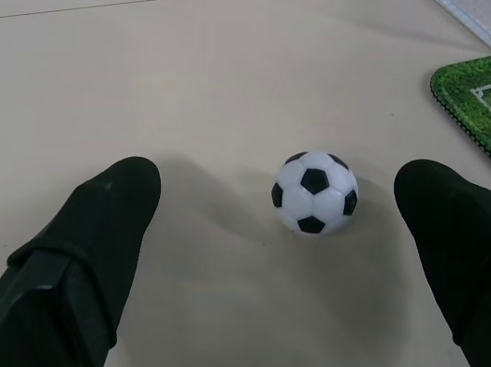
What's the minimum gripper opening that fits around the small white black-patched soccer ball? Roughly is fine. 0.02 metres.
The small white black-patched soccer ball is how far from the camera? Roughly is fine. 0.10 metres.
